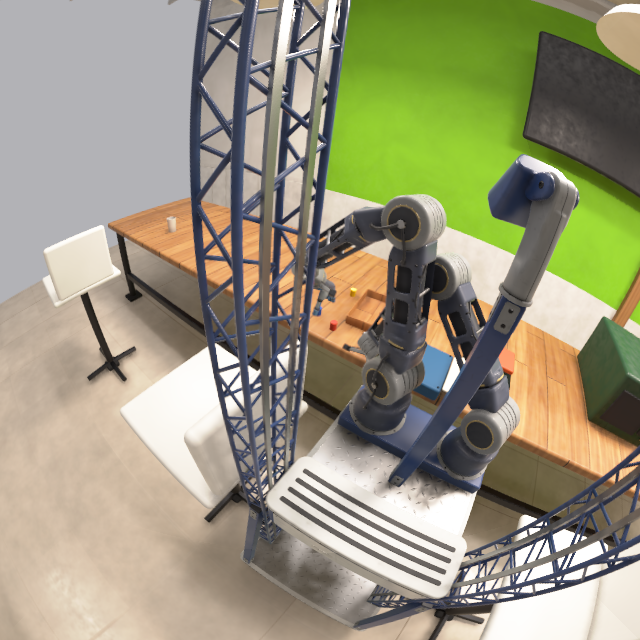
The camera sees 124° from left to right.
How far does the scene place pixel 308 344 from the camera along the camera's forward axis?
2.217 m

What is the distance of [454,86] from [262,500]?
2772mm

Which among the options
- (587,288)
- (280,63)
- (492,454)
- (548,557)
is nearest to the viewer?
(280,63)

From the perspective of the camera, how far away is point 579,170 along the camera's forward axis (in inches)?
56.29

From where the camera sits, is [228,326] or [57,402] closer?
[57,402]

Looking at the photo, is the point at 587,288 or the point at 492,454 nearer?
the point at 492,454

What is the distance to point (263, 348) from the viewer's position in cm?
30.6

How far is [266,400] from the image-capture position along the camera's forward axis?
1.195 feet

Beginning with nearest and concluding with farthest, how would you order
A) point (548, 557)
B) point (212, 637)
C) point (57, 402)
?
point (548, 557) < point (212, 637) < point (57, 402)

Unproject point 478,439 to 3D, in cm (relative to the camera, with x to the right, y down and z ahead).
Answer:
(35.3, 26.6, 55.9)

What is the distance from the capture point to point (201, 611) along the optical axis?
75.2 centimetres

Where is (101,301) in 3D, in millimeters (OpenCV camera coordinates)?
(-2103, -178, 2316)

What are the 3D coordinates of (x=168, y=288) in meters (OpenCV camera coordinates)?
(-1.462, -0.304, 2.599)

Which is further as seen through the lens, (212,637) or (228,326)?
(228,326)

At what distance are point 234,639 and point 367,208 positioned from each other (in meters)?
1.610

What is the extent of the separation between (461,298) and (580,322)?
2.438 meters

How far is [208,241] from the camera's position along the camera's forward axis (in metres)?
1.752

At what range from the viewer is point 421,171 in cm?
220.8

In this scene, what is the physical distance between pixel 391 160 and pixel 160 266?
8.528 ft

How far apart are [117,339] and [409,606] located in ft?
7.994

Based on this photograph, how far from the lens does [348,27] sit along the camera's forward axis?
5.772 ft

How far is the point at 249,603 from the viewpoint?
2.725 feet

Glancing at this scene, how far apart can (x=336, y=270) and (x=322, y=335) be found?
0.561 m
